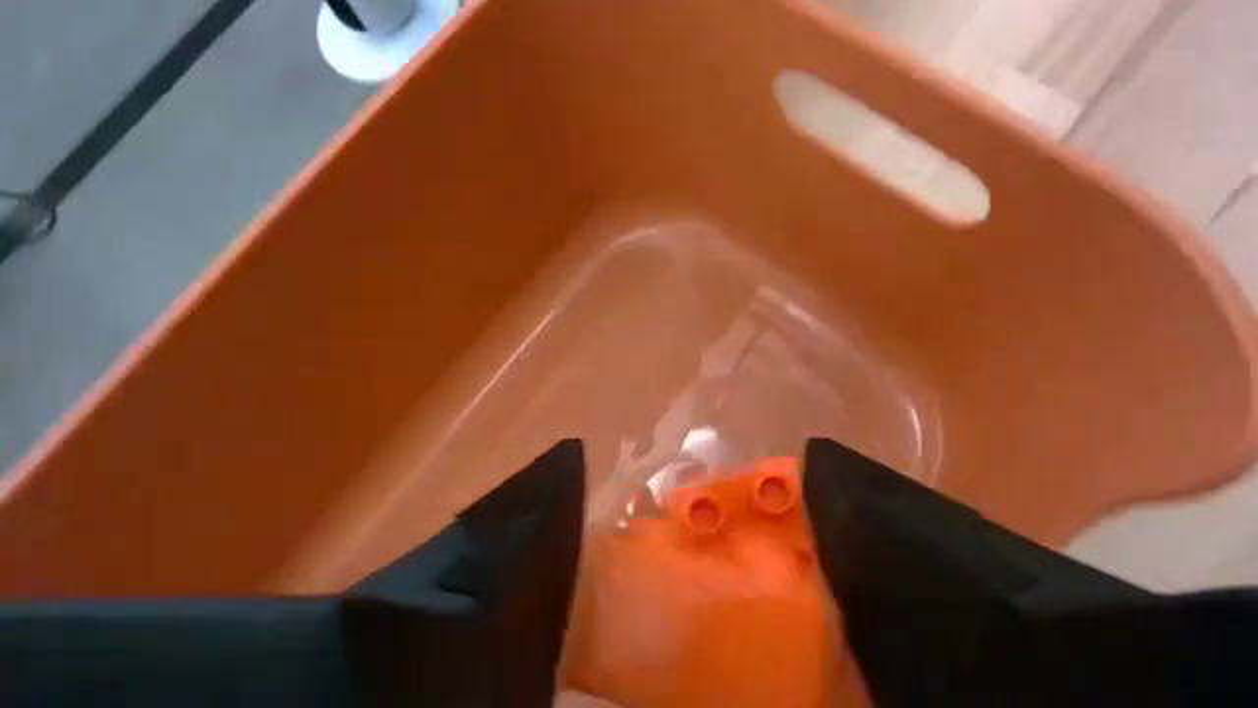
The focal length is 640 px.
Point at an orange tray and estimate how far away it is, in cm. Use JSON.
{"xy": [571, 254], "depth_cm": 18.2}
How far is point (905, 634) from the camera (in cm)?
7.4
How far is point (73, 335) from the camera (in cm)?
106.0
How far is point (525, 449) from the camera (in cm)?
17.5
